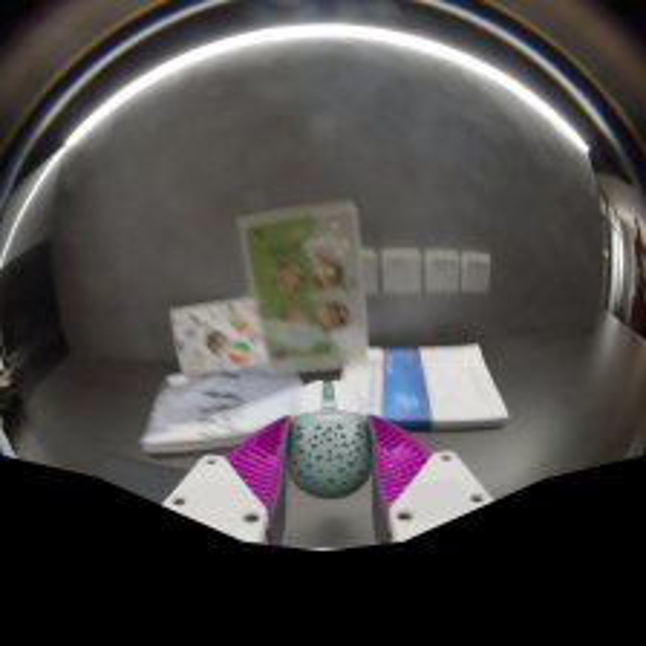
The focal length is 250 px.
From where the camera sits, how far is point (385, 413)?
0.361 m

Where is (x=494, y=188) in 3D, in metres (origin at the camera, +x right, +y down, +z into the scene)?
(0.432, -0.337, 0.454)

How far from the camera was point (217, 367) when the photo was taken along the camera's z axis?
532 millimetres

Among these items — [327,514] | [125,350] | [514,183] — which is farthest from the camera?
[125,350]

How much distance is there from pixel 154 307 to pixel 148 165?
0.378 meters

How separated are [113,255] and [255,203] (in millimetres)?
439

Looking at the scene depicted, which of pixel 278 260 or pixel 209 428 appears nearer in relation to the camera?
pixel 209 428

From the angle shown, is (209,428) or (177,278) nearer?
(209,428)

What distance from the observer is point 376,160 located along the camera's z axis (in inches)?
17.52

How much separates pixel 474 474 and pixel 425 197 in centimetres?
53.1

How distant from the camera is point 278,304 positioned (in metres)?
0.475

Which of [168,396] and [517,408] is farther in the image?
[168,396]

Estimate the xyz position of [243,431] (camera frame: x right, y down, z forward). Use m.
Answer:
(-0.119, 0.162, 0.338)

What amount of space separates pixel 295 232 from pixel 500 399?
468 mm

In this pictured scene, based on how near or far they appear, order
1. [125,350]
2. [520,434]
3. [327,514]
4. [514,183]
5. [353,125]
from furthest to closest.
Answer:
[125,350]
[514,183]
[353,125]
[520,434]
[327,514]

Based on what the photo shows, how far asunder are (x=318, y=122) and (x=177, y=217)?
38.0 cm

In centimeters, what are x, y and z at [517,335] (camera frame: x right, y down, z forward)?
(58.7, 4.1, 59.2)

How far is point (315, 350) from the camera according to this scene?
1.667 ft

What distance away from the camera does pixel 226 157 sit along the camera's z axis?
0.432m

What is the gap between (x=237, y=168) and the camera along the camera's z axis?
44.4 centimetres

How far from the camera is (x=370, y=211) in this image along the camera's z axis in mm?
486

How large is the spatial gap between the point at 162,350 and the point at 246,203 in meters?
0.441

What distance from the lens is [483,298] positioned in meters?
0.552
